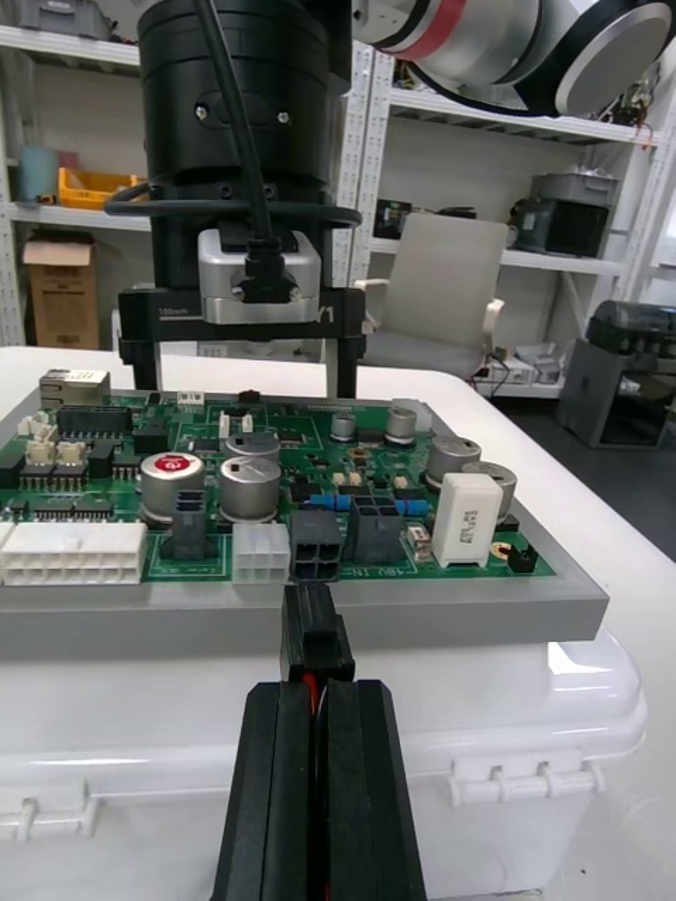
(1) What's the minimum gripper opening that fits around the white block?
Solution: 1.6 cm.
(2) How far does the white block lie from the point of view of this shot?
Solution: 14.4 cm.
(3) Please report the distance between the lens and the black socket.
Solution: 13.3 cm.
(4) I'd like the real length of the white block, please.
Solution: 2.5 cm.
